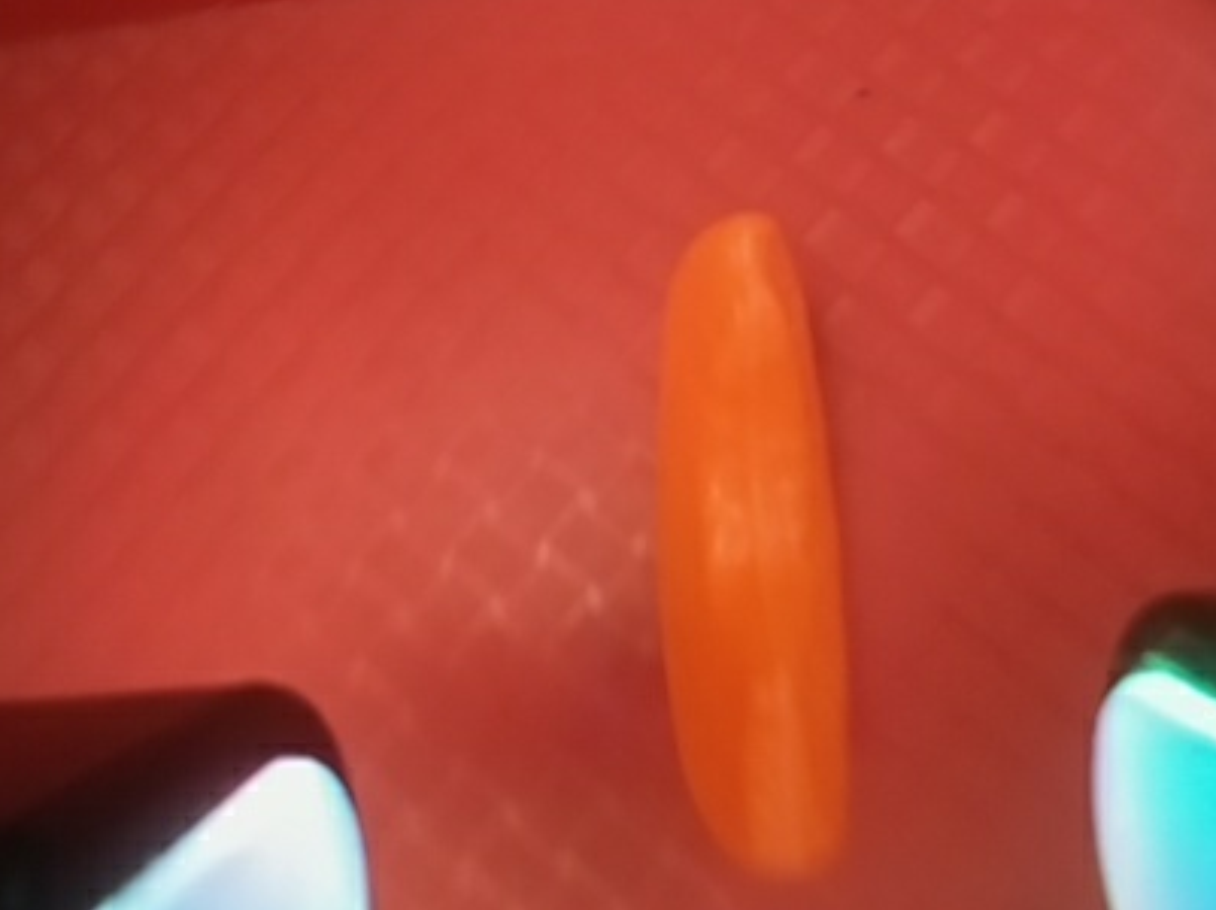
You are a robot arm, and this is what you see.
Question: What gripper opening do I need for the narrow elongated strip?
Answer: 0.8 inches.

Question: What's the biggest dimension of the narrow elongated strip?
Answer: 2.7 inches.

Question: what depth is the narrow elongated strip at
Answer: 4.0 inches.

